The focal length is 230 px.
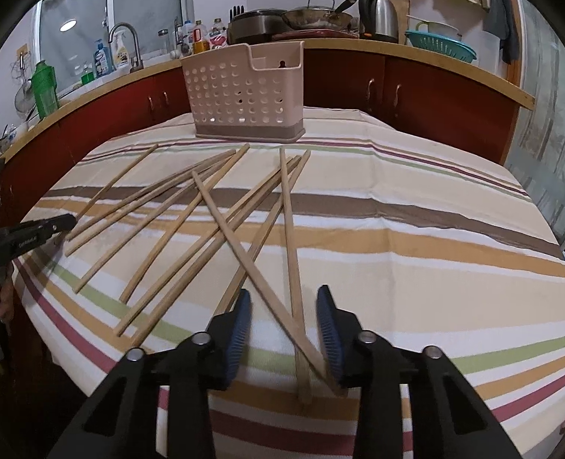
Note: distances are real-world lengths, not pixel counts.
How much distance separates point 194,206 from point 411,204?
207 mm

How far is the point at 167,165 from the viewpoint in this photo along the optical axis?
0.284 m

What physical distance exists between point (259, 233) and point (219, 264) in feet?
0.127

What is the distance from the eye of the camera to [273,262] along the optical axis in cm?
15.5

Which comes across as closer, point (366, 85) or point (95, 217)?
point (95, 217)

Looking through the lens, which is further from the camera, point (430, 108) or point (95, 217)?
point (430, 108)

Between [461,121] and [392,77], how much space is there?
0.726 feet

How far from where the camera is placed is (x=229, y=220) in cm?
19.2

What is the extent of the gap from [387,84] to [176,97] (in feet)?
2.587

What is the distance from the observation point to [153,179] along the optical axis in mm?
260

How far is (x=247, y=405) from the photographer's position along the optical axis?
0.292ft

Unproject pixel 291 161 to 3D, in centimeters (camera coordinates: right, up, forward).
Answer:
(1.0, 7.8, 25.4)

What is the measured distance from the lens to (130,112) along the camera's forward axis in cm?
64.7

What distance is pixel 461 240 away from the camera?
15.6 cm

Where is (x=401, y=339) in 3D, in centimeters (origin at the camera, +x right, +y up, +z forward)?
(7.0, -6.3, 10.8)

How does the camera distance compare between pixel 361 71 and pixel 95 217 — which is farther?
pixel 361 71

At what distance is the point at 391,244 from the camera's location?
159 mm
